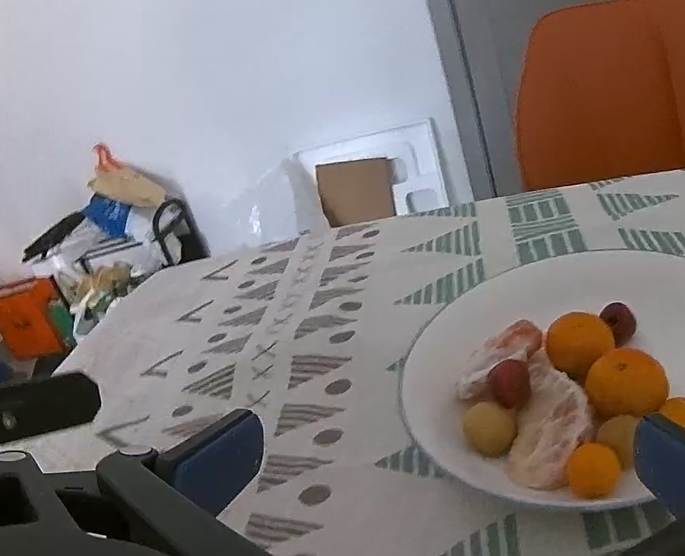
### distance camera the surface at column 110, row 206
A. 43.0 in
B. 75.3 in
B

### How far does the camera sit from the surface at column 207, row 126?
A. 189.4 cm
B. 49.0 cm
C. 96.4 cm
A

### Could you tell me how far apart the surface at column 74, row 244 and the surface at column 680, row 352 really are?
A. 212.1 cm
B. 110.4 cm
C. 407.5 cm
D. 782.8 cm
A

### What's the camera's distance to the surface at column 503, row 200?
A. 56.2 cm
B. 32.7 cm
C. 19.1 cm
A

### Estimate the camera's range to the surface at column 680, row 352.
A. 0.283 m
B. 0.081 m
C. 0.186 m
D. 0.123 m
A

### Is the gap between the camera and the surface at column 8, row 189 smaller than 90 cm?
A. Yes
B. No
B

